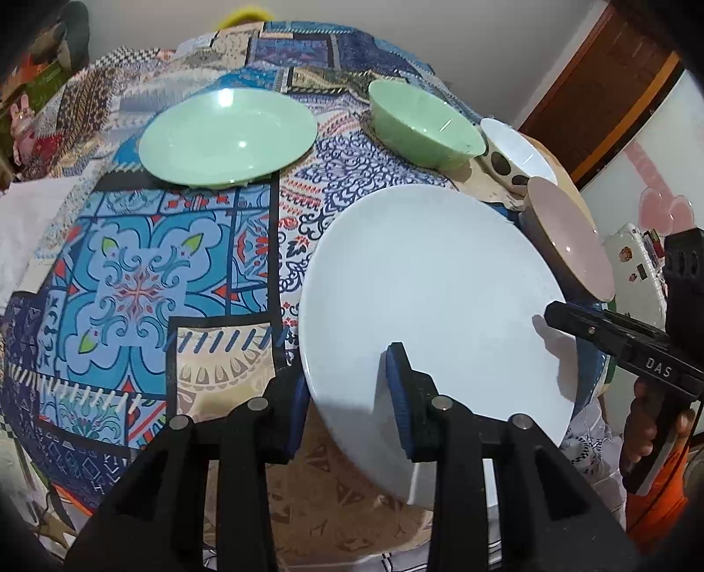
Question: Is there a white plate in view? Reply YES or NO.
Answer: YES

